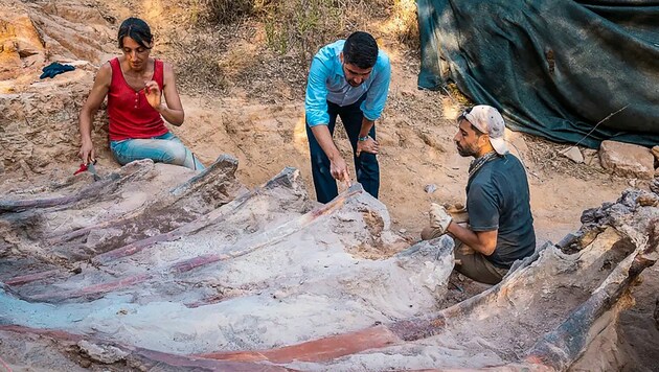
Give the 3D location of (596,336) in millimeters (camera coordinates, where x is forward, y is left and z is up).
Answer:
(2100, -889, -503)

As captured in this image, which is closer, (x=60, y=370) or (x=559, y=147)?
(x=60, y=370)

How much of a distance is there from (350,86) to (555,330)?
76.2 inches

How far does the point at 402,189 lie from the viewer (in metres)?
5.02

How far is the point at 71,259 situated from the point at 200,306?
69cm

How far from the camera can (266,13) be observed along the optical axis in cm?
623

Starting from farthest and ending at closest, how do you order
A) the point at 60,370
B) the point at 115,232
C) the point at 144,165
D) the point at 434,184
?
1. the point at 434,184
2. the point at 144,165
3. the point at 115,232
4. the point at 60,370

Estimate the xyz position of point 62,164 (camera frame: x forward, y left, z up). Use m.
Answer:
(3.56, 1.51, 0.12)

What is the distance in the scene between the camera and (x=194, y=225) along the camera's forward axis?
274cm

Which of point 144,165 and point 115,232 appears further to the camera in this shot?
point 144,165

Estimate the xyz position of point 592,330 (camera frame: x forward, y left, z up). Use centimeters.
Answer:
(206, -86, -47)

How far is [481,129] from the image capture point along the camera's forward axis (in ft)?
9.70

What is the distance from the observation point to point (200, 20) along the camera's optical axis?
622 cm

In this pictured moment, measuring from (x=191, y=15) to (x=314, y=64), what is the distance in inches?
126

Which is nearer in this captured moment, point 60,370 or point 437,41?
point 60,370

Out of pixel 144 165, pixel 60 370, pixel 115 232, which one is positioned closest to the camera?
pixel 60 370

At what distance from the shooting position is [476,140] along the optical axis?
9.88 ft

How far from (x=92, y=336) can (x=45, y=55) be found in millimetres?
2877

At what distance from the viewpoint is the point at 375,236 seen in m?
2.74

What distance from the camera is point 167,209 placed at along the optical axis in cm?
287

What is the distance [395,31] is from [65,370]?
546 cm

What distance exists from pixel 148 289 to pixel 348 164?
10.0ft

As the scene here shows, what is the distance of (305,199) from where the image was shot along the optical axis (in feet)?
10.0
